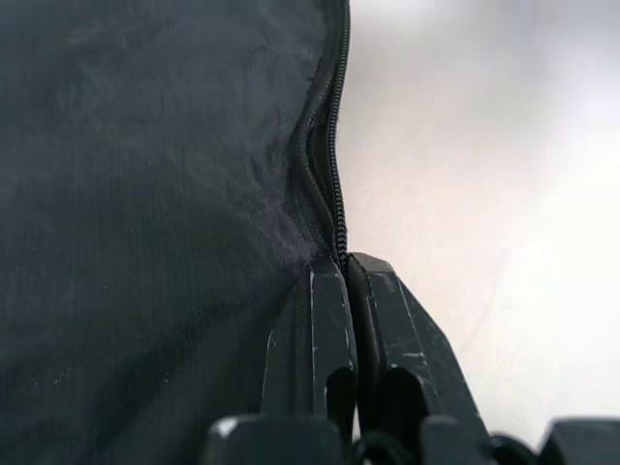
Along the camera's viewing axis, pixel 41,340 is 93 millimeters out.
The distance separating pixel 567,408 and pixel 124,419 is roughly 111 millimeters.
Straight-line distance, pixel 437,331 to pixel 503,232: 75 millimeters.
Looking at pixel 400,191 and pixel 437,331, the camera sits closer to pixel 437,331.
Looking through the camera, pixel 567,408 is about 99 millimeters away.
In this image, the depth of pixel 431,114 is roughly 156 millimeters.
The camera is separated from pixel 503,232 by 128 millimeters.
